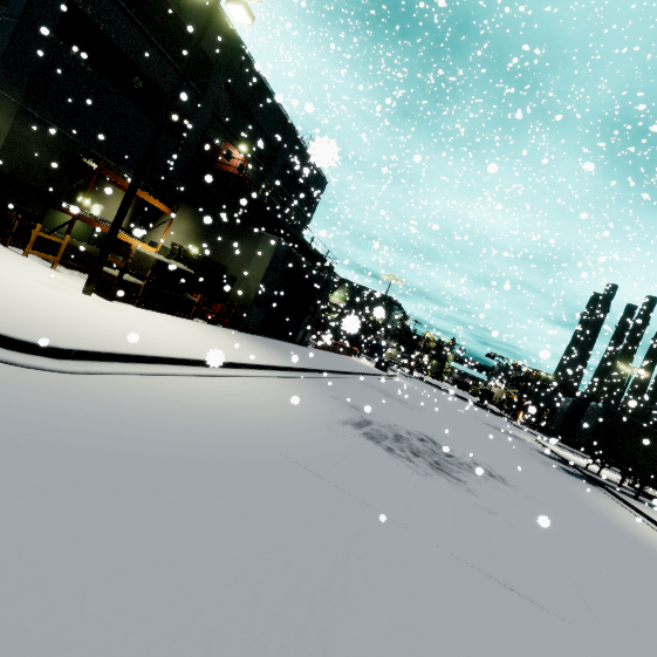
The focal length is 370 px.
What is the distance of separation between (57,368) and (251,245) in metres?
14.2

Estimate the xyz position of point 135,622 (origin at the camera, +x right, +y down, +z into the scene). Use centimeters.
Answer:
(-121, 185, 239)

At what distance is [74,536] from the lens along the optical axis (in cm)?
283

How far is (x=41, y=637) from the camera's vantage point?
2099 mm

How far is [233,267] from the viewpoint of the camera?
1908cm

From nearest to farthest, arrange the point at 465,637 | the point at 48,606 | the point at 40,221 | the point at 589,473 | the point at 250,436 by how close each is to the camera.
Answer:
the point at 48,606
the point at 465,637
the point at 250,436
the point at 40,221
the point at 589,473

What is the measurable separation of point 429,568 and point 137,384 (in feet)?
17.2

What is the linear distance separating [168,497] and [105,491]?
22.1 inches

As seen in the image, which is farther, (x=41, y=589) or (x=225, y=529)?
(x=225, y=529)

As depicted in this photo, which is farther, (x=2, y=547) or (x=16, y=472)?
(x=16, y=472)

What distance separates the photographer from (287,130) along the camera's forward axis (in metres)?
28.4

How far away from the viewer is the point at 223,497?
4185 millimetres

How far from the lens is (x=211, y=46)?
20.4 meters

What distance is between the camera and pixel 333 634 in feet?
9.65

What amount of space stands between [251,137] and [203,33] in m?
15.7

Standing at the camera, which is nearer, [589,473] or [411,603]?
[411,603]

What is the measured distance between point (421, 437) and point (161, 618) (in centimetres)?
1139

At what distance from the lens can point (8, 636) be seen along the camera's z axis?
6.70ft

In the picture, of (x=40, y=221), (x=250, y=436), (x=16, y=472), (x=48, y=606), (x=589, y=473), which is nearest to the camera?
(x=48, y=606)

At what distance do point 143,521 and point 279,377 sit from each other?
30.3ft

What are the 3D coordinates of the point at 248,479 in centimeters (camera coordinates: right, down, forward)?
(-101, 194, 482)

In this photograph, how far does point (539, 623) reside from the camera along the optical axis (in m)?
4.33

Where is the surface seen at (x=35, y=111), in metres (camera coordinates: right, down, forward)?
(-11.35, -8.41, 14.93)
